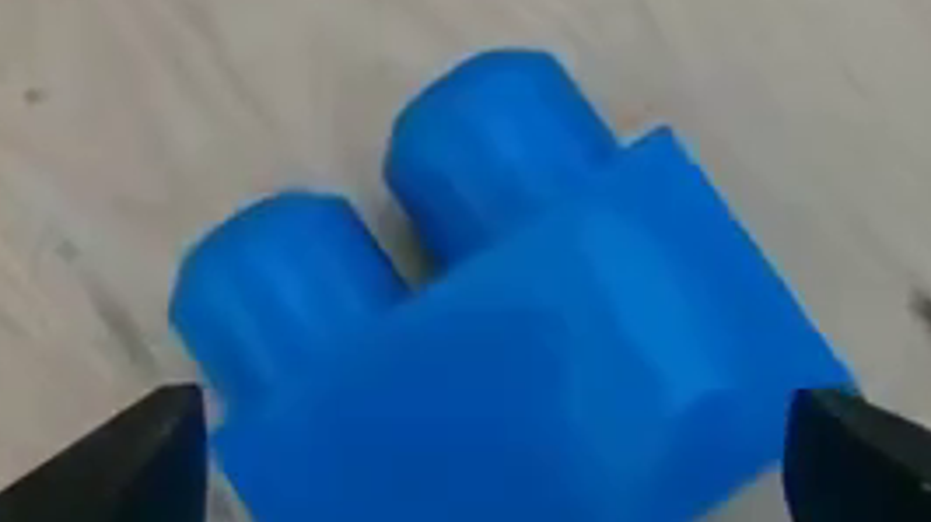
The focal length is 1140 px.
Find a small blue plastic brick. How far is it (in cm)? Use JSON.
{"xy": [498, 422], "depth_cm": 12.7}
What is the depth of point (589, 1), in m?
0.169
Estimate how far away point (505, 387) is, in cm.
12.8
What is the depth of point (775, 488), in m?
0.158
